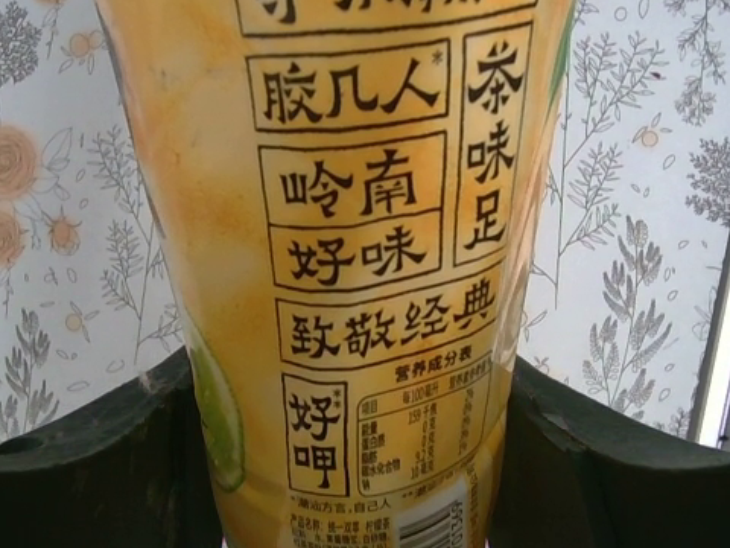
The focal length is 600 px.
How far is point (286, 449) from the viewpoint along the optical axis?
0.079 m

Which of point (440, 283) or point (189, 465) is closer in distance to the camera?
point (440, 283)

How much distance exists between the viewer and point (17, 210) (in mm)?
323

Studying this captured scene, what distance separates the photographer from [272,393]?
7.4cm

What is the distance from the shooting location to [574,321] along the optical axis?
295 mm

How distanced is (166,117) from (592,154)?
26.9cm

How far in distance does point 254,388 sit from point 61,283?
290mm

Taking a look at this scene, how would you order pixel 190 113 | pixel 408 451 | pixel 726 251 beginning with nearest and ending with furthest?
pixel 190 113, pixel 408 451, pixel 726 251

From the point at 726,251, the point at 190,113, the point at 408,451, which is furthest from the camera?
the point at 726,251

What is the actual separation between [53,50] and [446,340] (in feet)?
1.091

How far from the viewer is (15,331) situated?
0.324 meters

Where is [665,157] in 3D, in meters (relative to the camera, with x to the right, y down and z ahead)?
(0.145, -0.056, 0.289)

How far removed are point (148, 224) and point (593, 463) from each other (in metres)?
0.287

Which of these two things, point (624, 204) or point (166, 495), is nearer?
point (166, 495)

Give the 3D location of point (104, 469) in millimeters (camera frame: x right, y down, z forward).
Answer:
(-31, 23, 71)

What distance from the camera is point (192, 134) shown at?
6.1 centimetres

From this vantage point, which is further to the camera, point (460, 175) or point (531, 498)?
point (531, 498)

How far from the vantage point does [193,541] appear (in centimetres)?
10.0

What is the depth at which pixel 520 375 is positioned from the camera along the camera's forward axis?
107mm

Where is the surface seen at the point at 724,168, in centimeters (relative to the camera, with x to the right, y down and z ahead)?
(17.2, -5.1, 28.7)

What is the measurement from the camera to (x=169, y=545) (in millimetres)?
90

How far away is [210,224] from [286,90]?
1.8 centimetres
